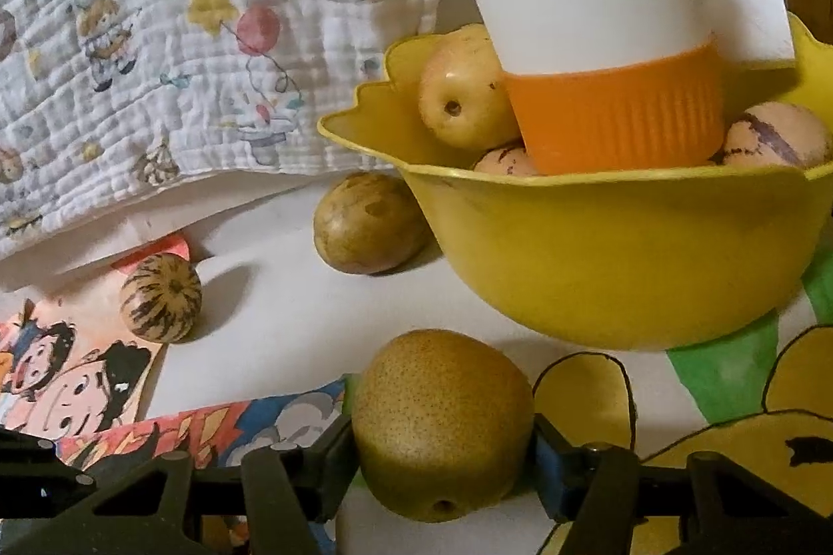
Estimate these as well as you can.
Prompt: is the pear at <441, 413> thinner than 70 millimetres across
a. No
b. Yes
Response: b

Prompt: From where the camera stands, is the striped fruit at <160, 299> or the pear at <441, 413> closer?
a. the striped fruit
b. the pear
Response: b

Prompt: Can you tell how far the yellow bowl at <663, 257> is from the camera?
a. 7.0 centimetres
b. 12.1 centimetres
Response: b

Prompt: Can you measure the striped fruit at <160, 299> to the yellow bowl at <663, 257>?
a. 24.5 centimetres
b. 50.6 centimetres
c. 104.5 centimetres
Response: a

